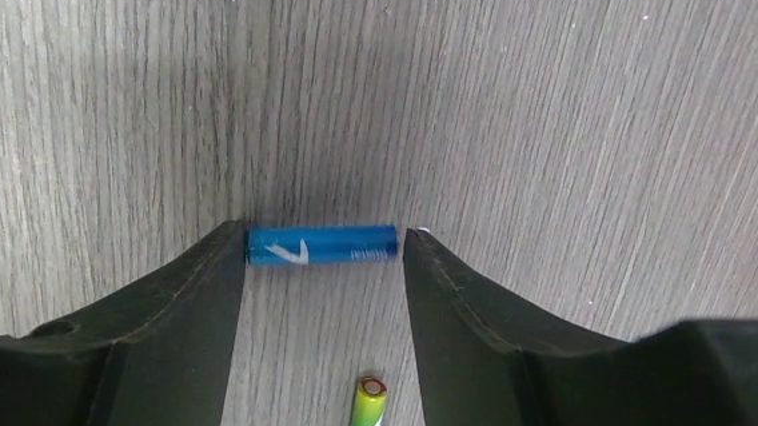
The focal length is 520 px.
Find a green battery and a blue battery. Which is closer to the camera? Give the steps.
Green battery: pixel (371, 395), depth ≈ 17.8 cm
Blue battery: pixel (272, 246), depth ≈ 14.8 cm
Compare the depths: 14.8 < 17.8
Closer: blue battery
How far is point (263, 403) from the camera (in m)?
0.179
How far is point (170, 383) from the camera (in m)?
0.083
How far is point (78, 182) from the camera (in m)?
0.136
